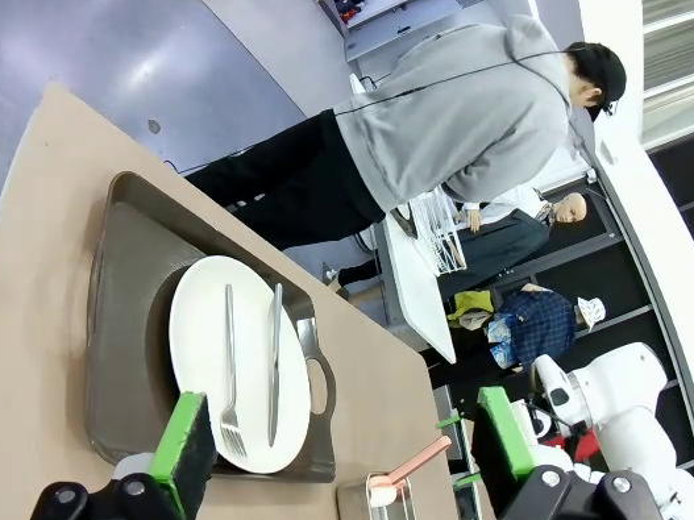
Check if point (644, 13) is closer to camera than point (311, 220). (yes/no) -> No.
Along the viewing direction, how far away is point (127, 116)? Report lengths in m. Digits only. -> 1.61
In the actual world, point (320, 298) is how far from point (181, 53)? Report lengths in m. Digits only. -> 1.86
